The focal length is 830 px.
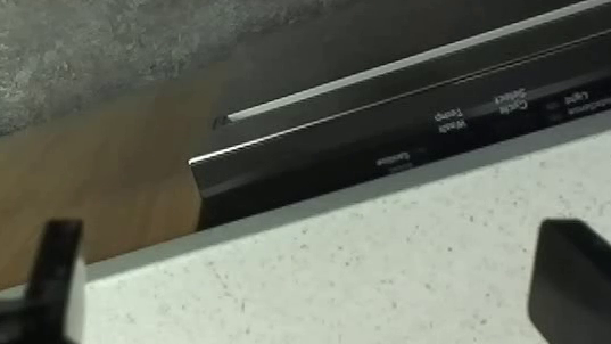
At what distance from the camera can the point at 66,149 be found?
2.773 ft

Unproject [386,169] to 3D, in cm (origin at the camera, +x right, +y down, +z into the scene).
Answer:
(3.9, -0.2, 44.2)

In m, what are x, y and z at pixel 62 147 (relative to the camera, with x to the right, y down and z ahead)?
(-0.257, -0.025, 0.856)

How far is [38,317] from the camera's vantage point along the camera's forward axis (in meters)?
0.117

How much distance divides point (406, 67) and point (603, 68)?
93 millimetres

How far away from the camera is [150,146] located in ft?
2.354

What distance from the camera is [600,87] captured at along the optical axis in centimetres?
43.7

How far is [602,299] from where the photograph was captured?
147 millimetres

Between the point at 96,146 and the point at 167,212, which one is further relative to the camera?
the point at 96,146

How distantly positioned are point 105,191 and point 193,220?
166mm

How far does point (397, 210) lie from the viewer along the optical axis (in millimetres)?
389

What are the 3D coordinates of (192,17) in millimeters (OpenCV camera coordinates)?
(-156, -215, 1151)

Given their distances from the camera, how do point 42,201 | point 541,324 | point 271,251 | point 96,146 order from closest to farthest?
point 541,324
point 271,251
point 42,201
point 96,146

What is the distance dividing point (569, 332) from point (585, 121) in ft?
0.838

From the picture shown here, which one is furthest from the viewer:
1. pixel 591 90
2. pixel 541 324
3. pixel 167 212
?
pixel 167 212

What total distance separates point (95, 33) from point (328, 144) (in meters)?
0.797

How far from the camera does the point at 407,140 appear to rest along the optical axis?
440 millimetres

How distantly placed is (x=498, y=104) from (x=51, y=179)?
0.420 meters

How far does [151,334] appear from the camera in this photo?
403 mm

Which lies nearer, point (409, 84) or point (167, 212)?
point (409, 84)

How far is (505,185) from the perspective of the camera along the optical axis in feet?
1.270

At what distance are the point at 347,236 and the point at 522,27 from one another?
158 mm
